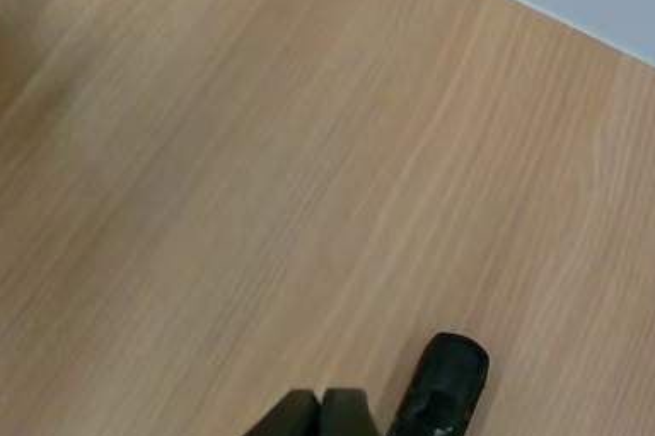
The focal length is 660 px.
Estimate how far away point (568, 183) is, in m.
0.330
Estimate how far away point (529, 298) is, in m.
0.304
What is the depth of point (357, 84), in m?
0.330
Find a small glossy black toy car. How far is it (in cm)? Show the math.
Location: (439, 402)
Edge pixels: (402, 399), (466, 427)
Size in the image = √((466 − 402)² + (427 − 399)²) = 70 px
True size ≈ 2.7 cm
Distance = focal length × true size ÷ size in the image = 660 × 2.7 ÷ 70 = 25.5 cm
